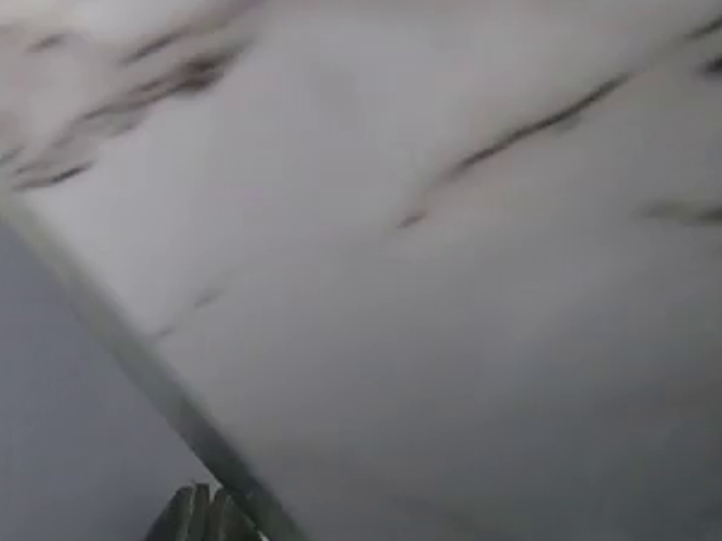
<question>At what distance from the camera does the surface at x=612, y=393 appear? Answer in centimetres. Answer in a sentence.</question>
<answer>It's 5.9 cm away.</answer>
<question>How far does the surface at x=256, y=275 sit from the surface at x=612, y=393? Answer in centimetres. Tell me briefly.</question>
<answer>Just about 2.3 cm.</answer>
<question>Please tell me the depth of the surface at x=679, y=280 as seen from the camera. Answer in centimetres. Tell me briefly.</question>
<answer>Close to 5.2 cm.</answer>
<question>Distance of the surface at x=388, y=525 from the lens? Answer in centimetres. Answer in a sentence.</question>
<answer>I'd estimate 7.3 cm.</answer>
<question>Tell me how far it is between the surface at x=330, y=361 and the surface at x=679, y=280. Answer in centimetres. Answer in a sentence.</question>
<answer>My estimate is 2.2 cm.</answer>
<question>How far does the surface at x=292, y=174 lie from the point of view of this shot? Answer in centimetres. Answer in a sentence.</question>
<answer>It's 5.4 cm away.</answer>
<question>How far is the surface at x=330, y=361 from me, looking through this camera? Answer in centimetres. Tell me briefly.</question>
<answer>6.3 cm or so.</answer>
<question>How much is the distance from the surface at x=249, y=393 to the surface at x=292, y=174? Answer in centimetres. Tell me briefly.</question>
<answer>2.0 cm or so.</answer>
